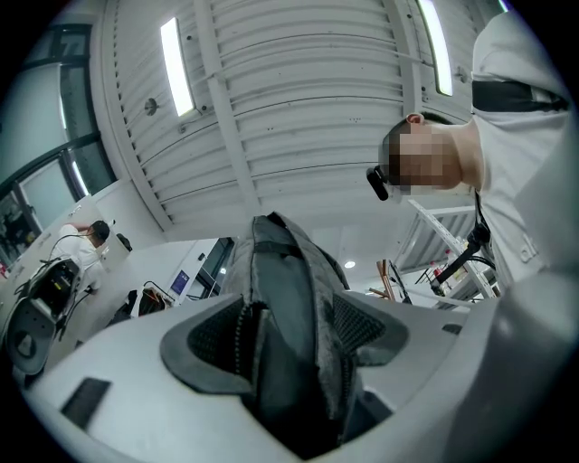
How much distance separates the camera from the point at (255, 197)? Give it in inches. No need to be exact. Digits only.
72
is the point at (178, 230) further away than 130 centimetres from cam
Yes.
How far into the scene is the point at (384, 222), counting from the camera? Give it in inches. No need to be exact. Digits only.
79
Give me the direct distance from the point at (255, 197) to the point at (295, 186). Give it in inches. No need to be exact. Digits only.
22
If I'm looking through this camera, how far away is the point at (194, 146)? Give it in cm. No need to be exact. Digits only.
139
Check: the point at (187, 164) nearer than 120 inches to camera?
Yes.
